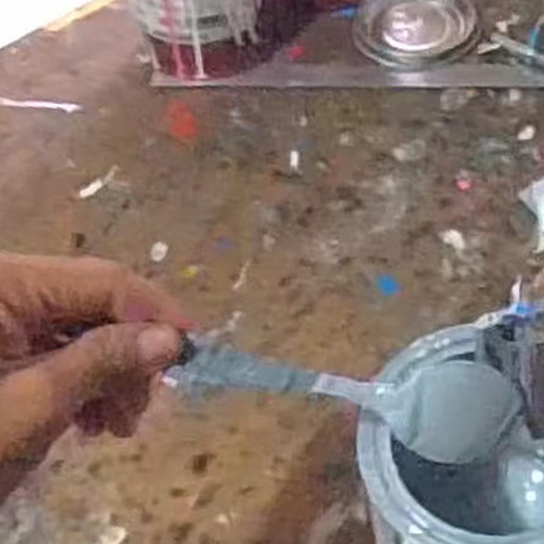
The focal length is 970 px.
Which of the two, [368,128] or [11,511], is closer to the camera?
[11,511]

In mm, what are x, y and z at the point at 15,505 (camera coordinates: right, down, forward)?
(-138, 126, 564)

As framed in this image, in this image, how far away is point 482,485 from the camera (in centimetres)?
49.9

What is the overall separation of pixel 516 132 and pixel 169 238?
0.257 m

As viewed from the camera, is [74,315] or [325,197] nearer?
[74,315]

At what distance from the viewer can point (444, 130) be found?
699mm

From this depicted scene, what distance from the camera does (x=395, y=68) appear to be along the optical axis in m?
0.749

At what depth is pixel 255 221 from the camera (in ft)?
2.198

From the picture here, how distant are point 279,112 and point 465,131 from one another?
141 mm

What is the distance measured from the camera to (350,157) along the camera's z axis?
2.272 ft

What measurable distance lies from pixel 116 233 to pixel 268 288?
0.121m

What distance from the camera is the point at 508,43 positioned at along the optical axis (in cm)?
74.2

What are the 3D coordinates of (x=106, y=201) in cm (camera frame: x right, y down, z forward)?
(-11.6, -5.1, 70.9)

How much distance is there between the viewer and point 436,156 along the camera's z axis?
683 mm

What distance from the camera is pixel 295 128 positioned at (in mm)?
718

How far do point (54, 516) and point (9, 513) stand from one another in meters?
0.024

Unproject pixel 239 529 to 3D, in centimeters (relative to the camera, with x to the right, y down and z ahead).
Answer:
(-1.6, 13.6, 53.5)

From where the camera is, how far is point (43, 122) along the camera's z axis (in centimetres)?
76.9

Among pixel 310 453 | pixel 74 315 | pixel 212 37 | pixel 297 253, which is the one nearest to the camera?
pixel 74 315

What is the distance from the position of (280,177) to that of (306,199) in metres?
0.030

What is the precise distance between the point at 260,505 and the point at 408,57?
381 mm

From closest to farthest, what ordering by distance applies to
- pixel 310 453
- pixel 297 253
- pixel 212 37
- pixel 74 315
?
pixel 74 315, pixel 310 453, pixel 297 253, pixel 212 37
